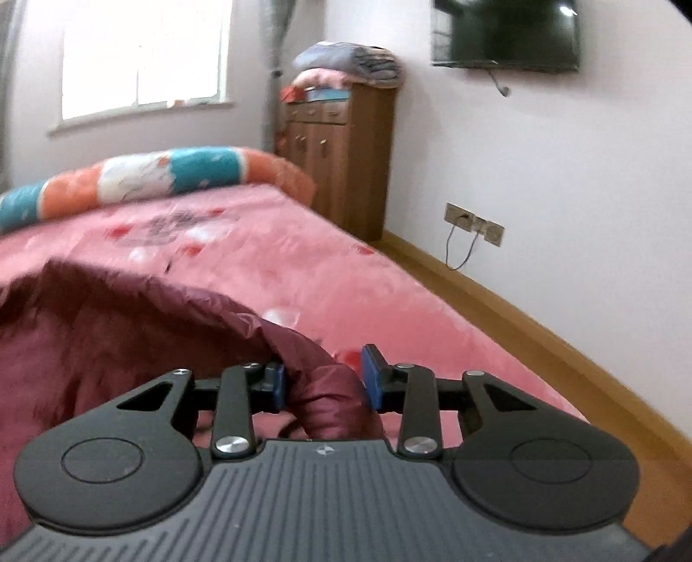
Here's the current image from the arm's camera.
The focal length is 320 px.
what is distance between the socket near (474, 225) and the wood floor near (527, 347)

1.9 feet

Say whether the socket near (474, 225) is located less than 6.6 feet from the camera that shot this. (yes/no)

yes

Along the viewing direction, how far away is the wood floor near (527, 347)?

3.5 feet

